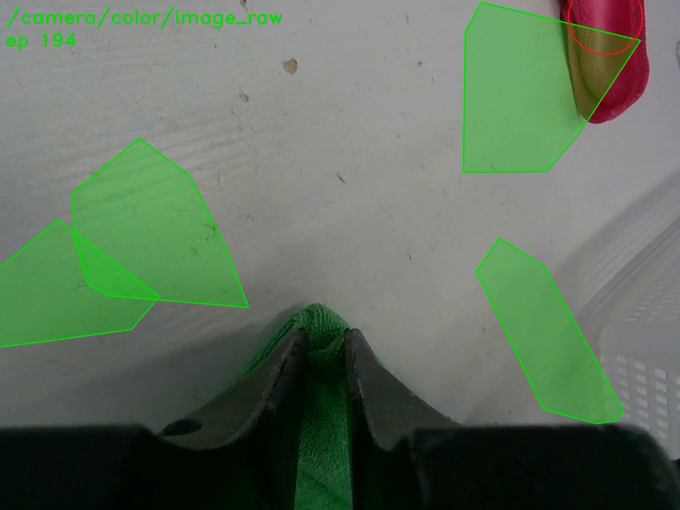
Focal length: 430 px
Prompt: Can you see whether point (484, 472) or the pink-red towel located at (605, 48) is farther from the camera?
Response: the pink-red towel located at (605, 48)

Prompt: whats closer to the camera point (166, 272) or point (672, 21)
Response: point (166, 272)

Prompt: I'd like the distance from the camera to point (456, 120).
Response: 22.3 centimetres

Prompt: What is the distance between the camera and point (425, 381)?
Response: 22.1 centimetres

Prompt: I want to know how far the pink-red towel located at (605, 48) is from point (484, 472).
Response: 33.0 centimetres

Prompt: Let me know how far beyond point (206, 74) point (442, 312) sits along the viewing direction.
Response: 7.8 centimetres

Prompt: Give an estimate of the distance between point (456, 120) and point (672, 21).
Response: 33.5 centimetres

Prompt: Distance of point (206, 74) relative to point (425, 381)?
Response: 17.1 centimetres

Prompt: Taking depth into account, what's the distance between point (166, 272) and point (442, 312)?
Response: 14.0 centimetres

